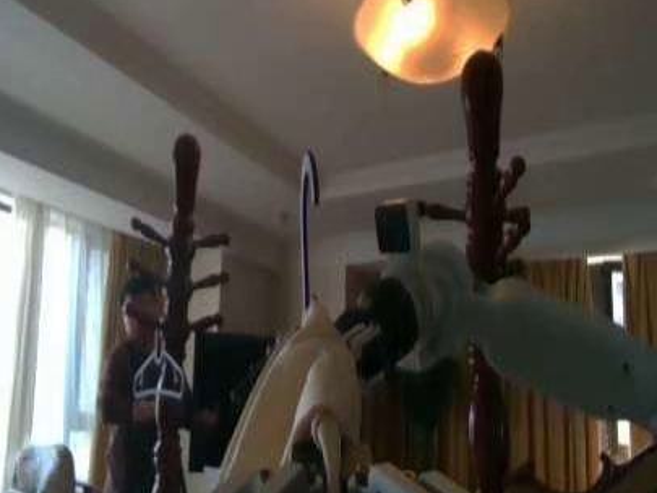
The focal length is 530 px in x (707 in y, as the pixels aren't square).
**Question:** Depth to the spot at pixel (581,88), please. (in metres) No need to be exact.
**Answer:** 3.24

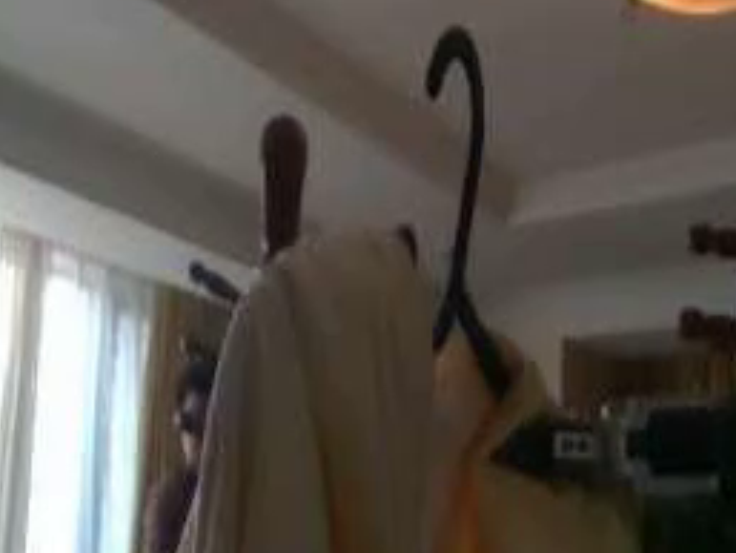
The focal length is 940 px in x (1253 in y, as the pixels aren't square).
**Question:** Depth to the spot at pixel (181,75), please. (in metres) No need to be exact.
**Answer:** 3.54

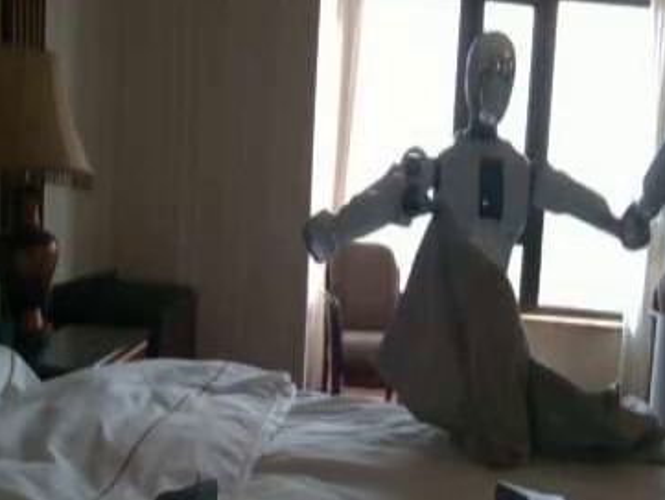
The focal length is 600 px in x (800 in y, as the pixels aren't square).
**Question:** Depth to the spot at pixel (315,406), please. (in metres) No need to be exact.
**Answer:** 1.52

